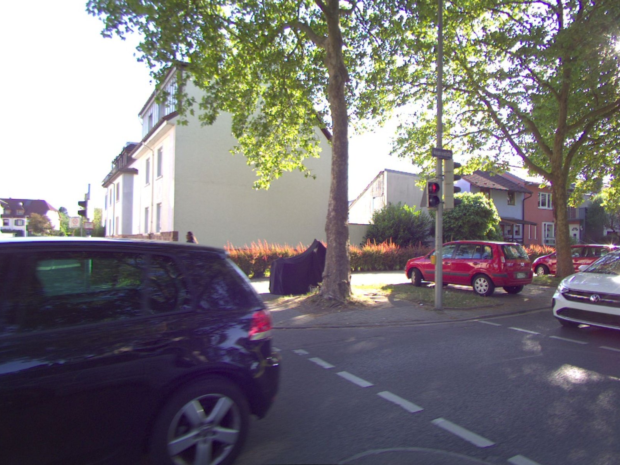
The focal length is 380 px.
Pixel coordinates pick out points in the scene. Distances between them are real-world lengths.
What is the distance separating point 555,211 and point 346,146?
30.3ft

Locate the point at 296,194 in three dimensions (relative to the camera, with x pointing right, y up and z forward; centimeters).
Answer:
(-81, 216, 2285)

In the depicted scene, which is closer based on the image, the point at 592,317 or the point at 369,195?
the point at 592,317

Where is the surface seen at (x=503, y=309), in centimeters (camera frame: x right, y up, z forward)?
(425, -162, 840)

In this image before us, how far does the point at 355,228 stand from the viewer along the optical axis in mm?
25422

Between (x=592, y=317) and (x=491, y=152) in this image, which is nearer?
(x=592, y=317)

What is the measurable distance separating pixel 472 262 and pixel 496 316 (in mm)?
3476

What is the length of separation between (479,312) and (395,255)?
10.4 metres

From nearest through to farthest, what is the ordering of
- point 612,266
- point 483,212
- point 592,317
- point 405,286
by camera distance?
point 592,317 → point 612,266 → point 405,286 → point 483,212

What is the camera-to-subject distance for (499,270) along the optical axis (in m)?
10.4

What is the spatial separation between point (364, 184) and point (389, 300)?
20280 mm

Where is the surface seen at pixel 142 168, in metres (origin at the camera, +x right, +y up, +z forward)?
(-10.85, 3.98, 24.74)

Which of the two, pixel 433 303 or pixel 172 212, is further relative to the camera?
pixel 172 212

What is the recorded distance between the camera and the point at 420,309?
8180 millimetres

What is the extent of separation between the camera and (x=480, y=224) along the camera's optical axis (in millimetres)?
24312

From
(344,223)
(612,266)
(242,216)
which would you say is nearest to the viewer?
(612,266)

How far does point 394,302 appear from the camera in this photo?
28.9ft

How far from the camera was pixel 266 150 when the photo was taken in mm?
14243

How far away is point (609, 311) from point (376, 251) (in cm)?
1199

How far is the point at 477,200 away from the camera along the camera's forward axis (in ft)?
80.2

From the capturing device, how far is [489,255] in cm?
1060

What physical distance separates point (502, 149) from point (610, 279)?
12.4 metres

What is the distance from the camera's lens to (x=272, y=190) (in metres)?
21.9
